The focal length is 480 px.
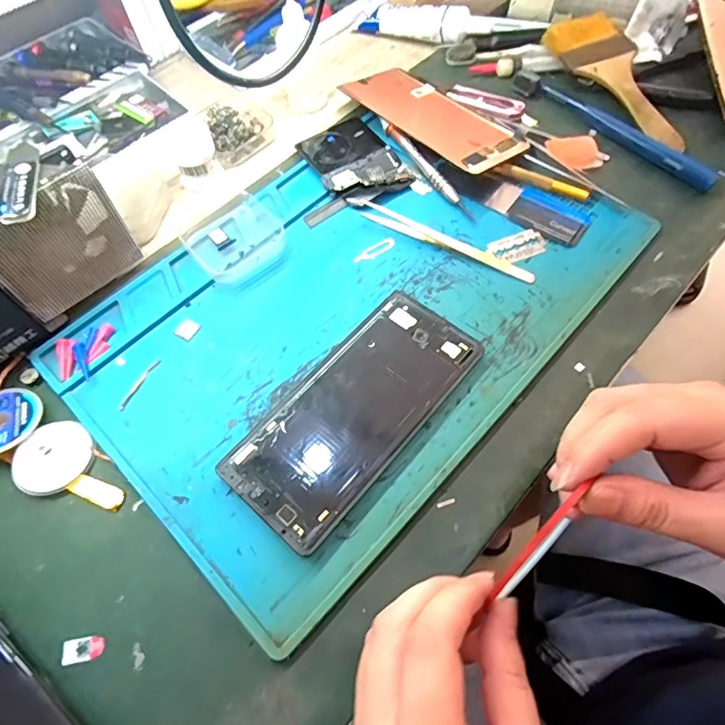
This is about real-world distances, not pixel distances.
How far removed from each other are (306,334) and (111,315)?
13.3cm

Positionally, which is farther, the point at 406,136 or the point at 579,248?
the point at 406,136

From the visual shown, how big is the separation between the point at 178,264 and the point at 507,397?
0.798 feet

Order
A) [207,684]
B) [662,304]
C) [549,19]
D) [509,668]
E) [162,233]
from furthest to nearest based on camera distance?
1. [549,19]
2. [162,233]
3. [662,304]
4. [207,684]
5. [509,668]

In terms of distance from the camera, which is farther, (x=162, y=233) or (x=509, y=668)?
(x=162, y=233)

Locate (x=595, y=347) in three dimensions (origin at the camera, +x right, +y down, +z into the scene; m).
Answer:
(0.150, -0.010, 0.308)

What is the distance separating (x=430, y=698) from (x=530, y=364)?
7.69 inches

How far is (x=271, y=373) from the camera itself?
30.6cm

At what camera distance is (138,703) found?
228 mm

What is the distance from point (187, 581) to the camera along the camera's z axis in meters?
0.251

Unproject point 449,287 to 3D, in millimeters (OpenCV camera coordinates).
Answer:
(60, -52, 332)

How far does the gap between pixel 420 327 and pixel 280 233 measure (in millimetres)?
130

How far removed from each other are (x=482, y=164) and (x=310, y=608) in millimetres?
318

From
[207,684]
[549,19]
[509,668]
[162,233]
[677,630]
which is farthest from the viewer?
[549,19]

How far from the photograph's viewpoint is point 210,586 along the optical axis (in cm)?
25.0

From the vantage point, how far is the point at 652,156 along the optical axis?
0.377 meters

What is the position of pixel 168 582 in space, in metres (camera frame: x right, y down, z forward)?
(-0.102, 0.115, 0.251)

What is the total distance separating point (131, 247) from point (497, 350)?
0.259m

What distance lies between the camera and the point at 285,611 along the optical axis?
24.3 centimetres

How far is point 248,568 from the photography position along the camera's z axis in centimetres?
25.3

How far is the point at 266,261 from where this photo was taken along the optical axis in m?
0.344

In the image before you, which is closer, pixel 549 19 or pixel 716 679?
pixel 716 679

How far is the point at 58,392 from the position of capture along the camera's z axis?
0.300 meters
